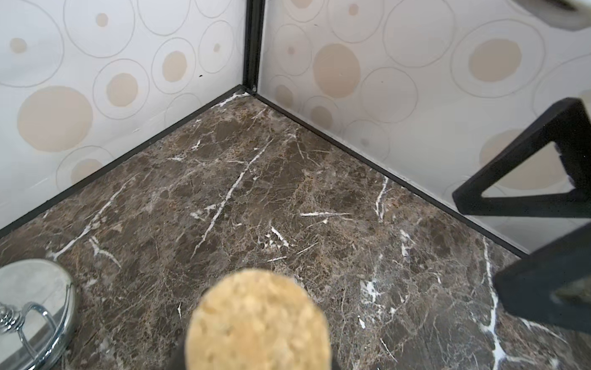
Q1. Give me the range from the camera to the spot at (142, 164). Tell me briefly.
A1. Roughly 0.473 metres from the viewpoint.

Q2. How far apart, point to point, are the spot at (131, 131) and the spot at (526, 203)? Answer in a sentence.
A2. They're about 0.557 metres apart.

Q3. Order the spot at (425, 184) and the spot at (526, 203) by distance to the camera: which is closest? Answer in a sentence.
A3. It's the spot at (526, 203).

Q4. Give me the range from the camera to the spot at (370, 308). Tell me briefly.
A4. 0.408 metres, roughly.

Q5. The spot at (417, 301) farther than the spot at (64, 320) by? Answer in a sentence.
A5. The spot at (417, 301) is 0.128 metres farther back.

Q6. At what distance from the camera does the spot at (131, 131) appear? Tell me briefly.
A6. About 0.499 metres.

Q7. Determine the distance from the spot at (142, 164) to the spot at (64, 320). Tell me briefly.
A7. Around 0.253 metres, point to point.

